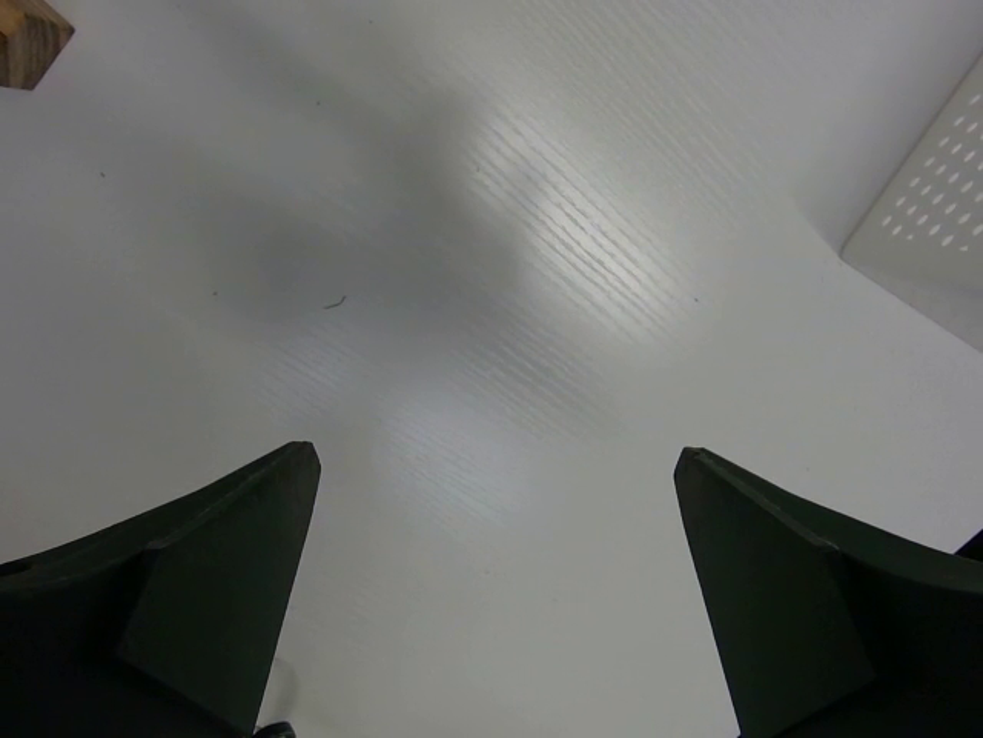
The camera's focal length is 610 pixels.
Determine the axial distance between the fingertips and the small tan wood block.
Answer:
14.0 cm.
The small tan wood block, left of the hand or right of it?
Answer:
Left.
